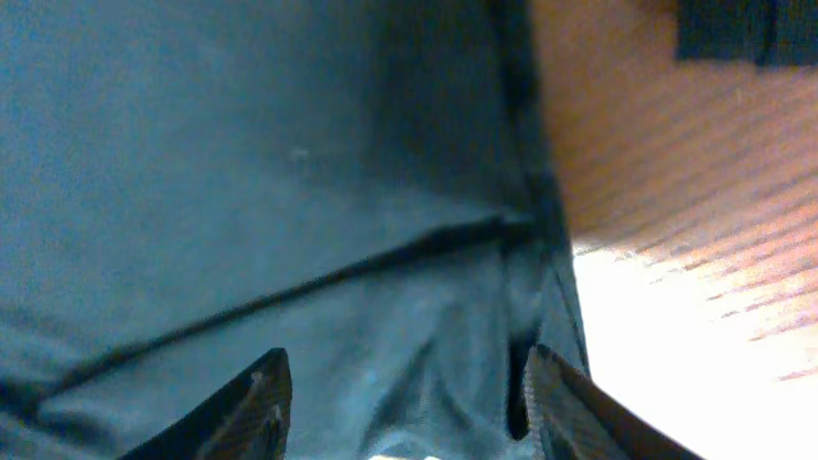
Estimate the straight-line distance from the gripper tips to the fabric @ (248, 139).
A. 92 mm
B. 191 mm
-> A
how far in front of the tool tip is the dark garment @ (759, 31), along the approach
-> 10 mm
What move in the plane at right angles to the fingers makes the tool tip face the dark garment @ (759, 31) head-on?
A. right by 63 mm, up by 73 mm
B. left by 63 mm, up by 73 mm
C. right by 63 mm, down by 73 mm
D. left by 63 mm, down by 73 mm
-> A
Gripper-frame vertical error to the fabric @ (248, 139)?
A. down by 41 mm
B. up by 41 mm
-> B
